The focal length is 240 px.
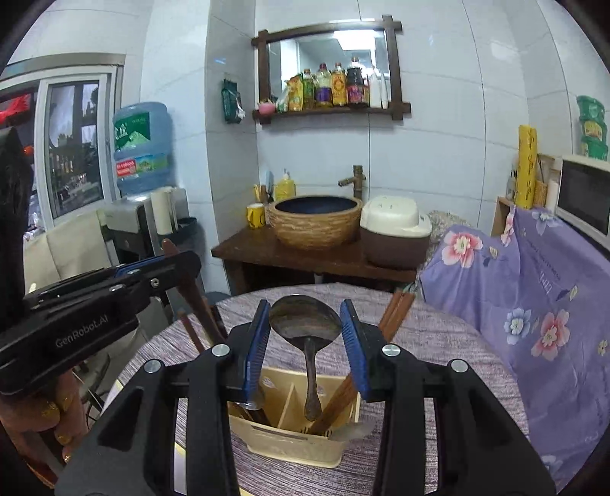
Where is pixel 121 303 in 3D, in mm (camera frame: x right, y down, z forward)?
(-71, 22, 68)

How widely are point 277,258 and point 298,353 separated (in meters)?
0.45

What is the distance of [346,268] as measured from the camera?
755 mm

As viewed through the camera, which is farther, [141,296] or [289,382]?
[289,382]

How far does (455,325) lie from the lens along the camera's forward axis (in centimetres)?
42.7

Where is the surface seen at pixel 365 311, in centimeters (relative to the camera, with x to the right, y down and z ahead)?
(14.1, 15.3, 52.4)

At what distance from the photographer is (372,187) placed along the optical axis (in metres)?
1.08

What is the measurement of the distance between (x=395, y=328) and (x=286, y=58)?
1.31 metres

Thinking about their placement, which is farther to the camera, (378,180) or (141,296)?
(378,180)

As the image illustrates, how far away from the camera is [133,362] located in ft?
1.18

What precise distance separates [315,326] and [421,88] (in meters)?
1.16

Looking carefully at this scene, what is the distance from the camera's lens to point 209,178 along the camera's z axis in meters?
0.88

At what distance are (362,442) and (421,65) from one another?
52.20 inches

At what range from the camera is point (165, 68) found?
2.348 feet

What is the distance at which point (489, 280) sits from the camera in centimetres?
56.6

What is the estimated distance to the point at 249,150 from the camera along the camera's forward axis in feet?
3.67

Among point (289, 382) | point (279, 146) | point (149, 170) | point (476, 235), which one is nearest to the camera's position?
point (289, 382)

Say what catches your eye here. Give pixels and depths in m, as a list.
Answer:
- cream divided utensil holder (290, 439): 0.163 m
- purple woven cloth (439, 336): 0.413 m
- metal spoon (305, 319): 0.118 m
